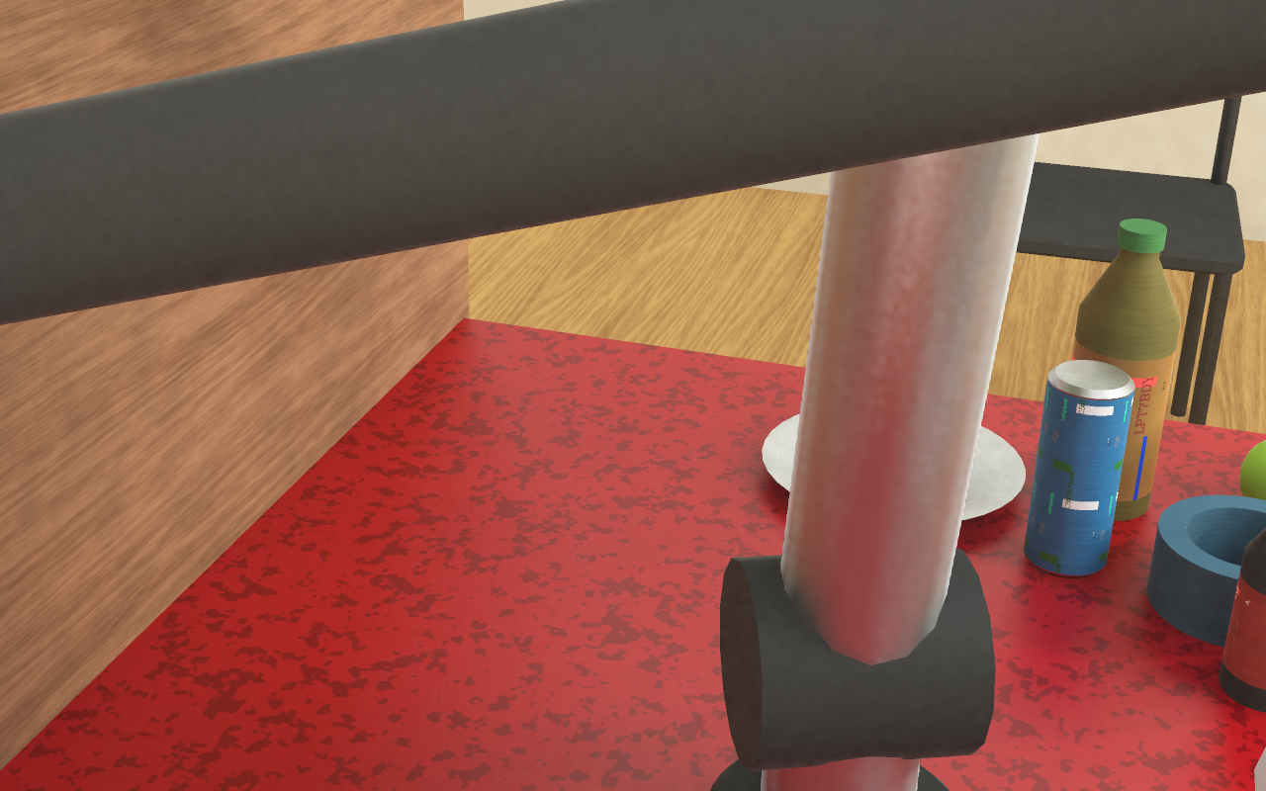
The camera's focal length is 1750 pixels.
closer to camera: the spot at pixel 1009,141 or the spot at pixel 1134,618?
the spot at pixel 1009,141
Along the viewing direction, how far away is the can near 1078,468? Round it.
around 109 centimeters
From the camera's point of view, is the spot at pixel 1221,609 or the spot at pixel 994,333 farther away?
the spot at pixel 1221,609
